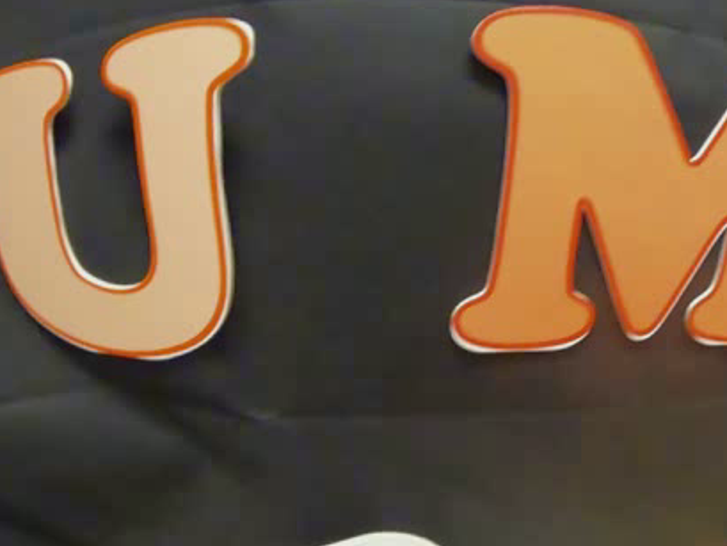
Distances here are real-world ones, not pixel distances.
Point (674,456) and point (150,481) sit about 588 mm from each other.
The real-world distance between point (605,130) and point (271,454) is approximately 452 mm.
Looking through the camera, point (271,454) is about 536 mm away.
